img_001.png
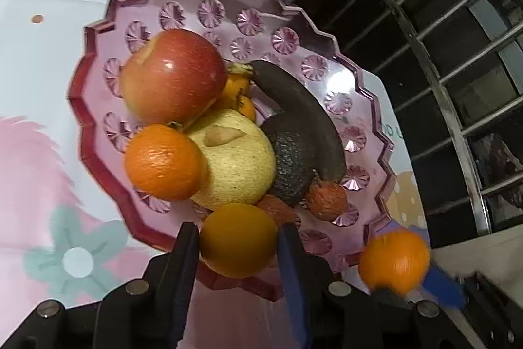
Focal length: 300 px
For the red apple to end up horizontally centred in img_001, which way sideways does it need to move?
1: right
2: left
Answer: 1
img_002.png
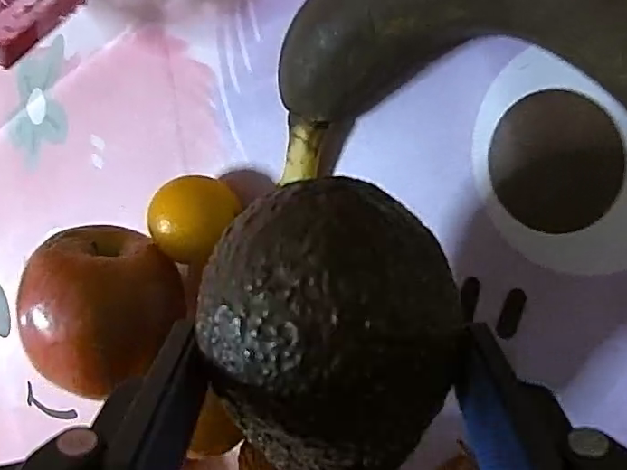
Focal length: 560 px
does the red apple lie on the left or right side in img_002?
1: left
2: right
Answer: 1
